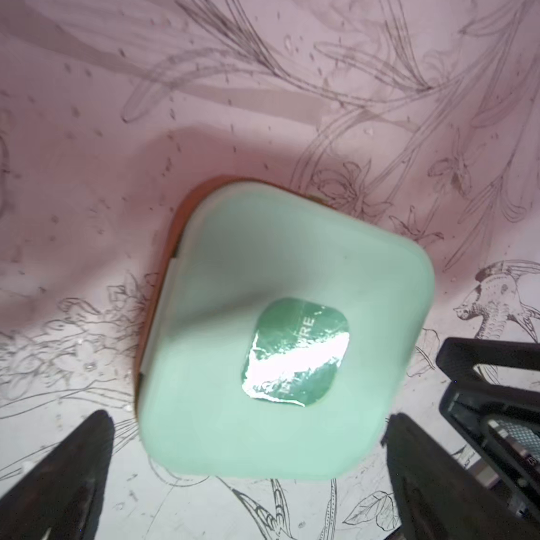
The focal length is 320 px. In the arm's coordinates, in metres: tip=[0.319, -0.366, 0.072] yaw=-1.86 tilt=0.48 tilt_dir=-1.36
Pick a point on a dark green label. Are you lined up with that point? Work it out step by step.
Dark green label: at (300, 343)
Where the gripper would land: (224, 382)
Error right in the image ~ 0.029 m
Error up in the image ~ 0.011 m
Image right, in the arm's axes = (cos(yaw), sin(yaw)) = (cos(-1.86), sin(-1.86)) = (-0.285, -0.958)
Image up, in the arm's axes = (-sin(yaw), cos(yaw)) = (0.958, -0.285)
Move = error right * image right + error up * image up = 0.029 * (-0.285, -0.958) + 0.011 * (0.958, -0.285) = (0.002, -0.031) m
New position = tip + move = (0.319, -0.366) + (0.002, -0.031) = (0.321, -0.397) m
Distance to move = sqrt(0.002**2 + (-0.031)**2) = 0.031 m
Lined up (within 0.02 m)? 0.031 >= 0.02, so no
